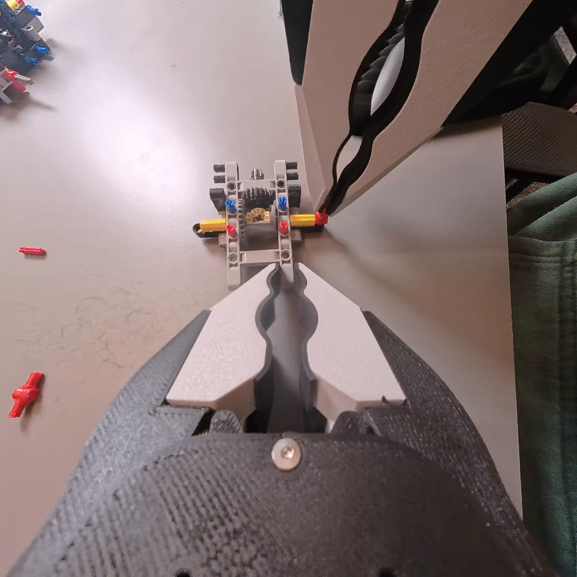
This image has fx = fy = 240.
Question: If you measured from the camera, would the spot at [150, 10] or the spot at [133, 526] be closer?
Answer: The spot at [133, 526] is closest.

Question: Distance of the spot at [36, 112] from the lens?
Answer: 0.212 meters or so.

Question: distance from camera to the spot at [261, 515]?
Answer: 0.042 meters, roughly.

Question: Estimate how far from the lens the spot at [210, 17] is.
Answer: I'd say 0.244 meters.

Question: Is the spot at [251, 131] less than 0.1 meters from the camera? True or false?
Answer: false

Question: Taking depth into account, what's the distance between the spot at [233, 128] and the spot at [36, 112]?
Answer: Roughly 0.177 meters in a straight line.

